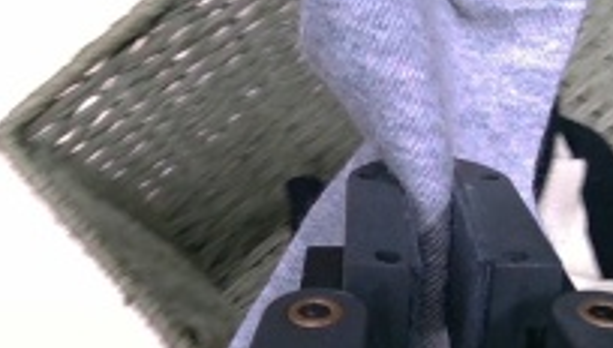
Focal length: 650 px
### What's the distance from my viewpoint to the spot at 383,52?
0.098 metres

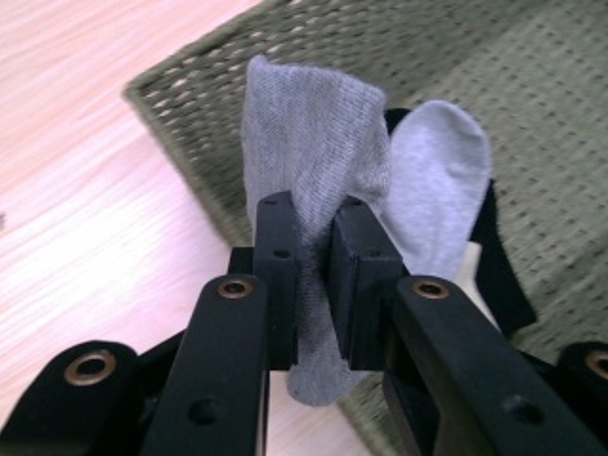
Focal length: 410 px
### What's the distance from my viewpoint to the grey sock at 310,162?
0.109 metres

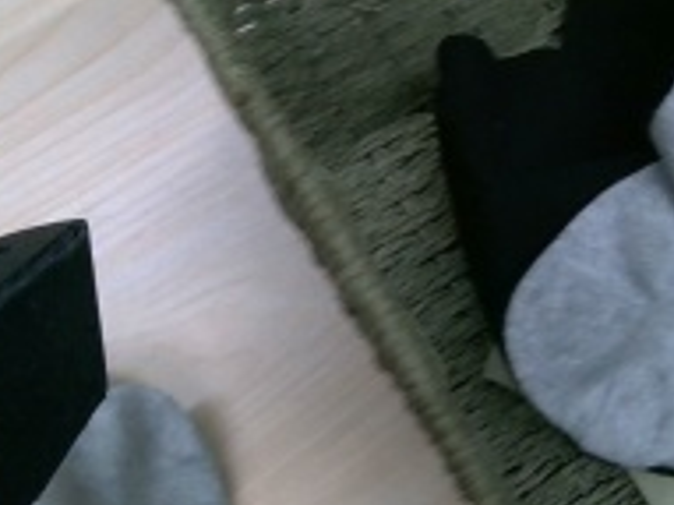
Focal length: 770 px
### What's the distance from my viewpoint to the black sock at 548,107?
0.220 metres

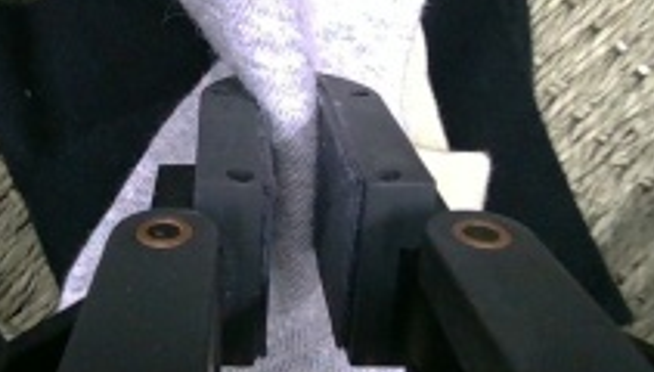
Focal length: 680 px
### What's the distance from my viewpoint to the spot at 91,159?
0.157 metres

